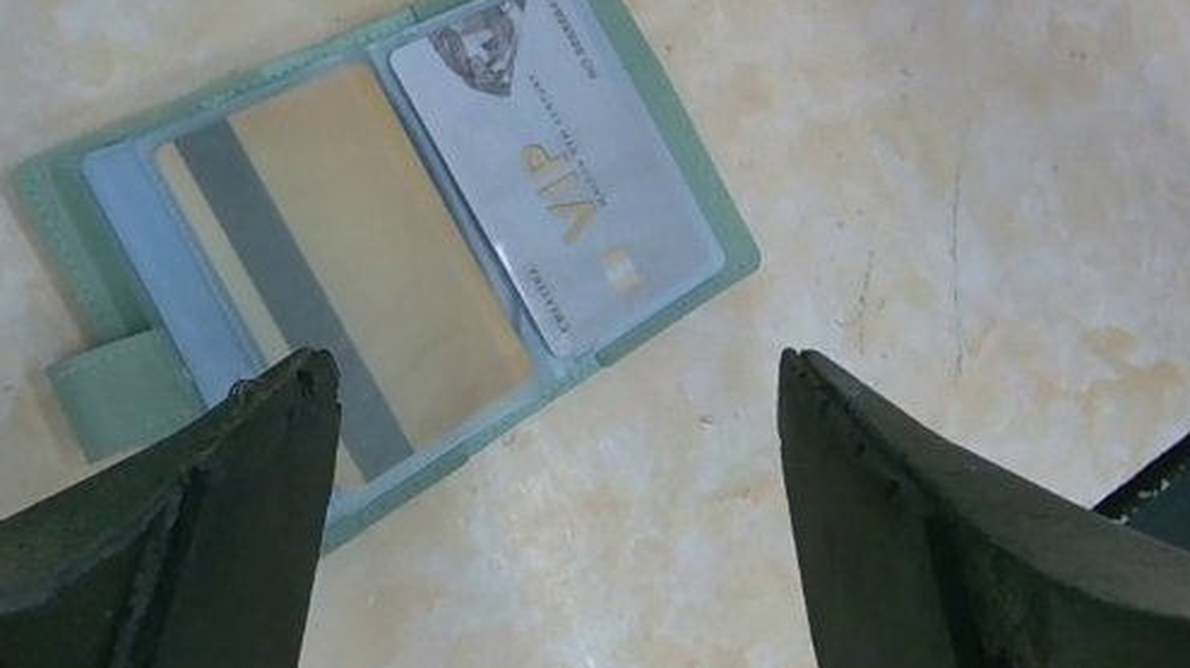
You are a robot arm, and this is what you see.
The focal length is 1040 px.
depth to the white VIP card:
264 mm
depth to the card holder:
246 mm
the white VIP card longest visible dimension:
91 mm
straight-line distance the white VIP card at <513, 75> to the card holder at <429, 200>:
42 mm
